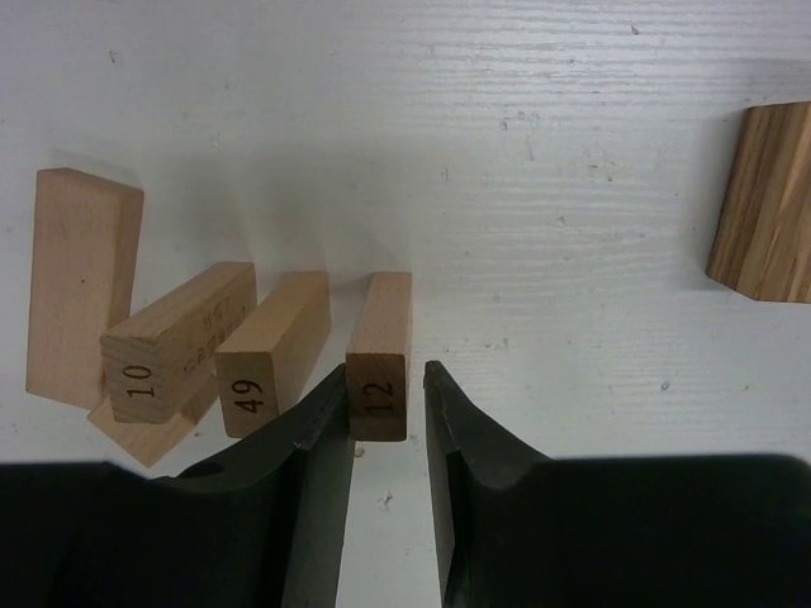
In the photo, does the wood block at pixel column 266, row 361 appear to the left of the hand? Return a boolean.
true
